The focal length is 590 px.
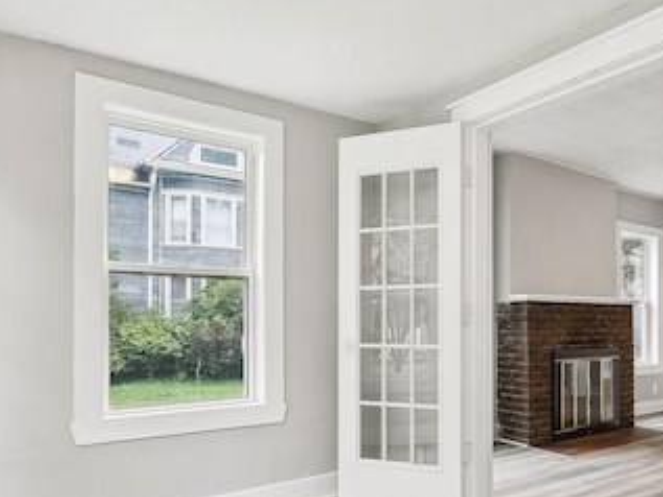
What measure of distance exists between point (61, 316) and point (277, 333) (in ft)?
3.54

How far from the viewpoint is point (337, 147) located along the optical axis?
13.0 feet

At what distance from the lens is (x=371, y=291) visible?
354cm

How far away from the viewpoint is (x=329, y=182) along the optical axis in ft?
12.9

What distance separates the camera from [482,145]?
3348 mm

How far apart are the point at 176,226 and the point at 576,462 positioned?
3.34m

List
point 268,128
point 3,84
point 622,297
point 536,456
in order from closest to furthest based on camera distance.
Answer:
point 3,84 → point 268,128 → point 536,456 → point 622,297

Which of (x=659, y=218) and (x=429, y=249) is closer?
(x=429, y=249)

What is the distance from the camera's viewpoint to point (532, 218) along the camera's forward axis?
5437 mm

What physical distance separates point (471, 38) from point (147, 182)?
1.87m

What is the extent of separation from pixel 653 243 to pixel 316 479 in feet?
17.6

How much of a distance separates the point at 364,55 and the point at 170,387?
206cm

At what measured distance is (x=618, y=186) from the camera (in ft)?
20.5

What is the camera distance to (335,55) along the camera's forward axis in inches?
124

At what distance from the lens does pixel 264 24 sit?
290cm

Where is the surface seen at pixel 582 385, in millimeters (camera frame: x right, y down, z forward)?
(2468, 1340, 5361)

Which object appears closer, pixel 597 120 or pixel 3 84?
pixel 3 84

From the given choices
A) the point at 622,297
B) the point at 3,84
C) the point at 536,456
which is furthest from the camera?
the point at 622,297

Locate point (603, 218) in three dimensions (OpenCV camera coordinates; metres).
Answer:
(2.90, -0.34, 5.94)

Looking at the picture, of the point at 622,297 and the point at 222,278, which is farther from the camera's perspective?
the point at 622,297

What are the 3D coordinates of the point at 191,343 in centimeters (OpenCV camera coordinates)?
(-76, 56, 357)

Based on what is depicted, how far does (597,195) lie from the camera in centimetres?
591

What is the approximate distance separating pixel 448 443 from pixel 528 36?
82.7 inches
